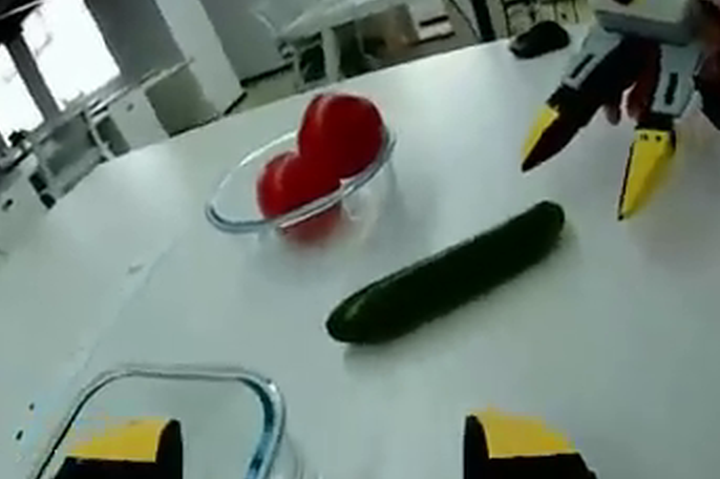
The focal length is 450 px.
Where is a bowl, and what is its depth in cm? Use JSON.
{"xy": [234, 202], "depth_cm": 38.3}
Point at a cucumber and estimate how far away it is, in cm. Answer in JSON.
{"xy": [435, 286], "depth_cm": 24.5}
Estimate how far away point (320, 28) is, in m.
2.039
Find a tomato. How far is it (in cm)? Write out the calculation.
Location: (341, 133)
Edge pixels: (307, 110), (379, 154)
Size in pixels = sqrt((379 - 307)^2 + (154 - 110)^2) = 84 px
Physical size: about 6.3 cm
Distance = focal length * physical size / size in pixels = 450 * 6.3 / 84 = 33.8 cm
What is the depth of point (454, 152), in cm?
40.8
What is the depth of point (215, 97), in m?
3.921
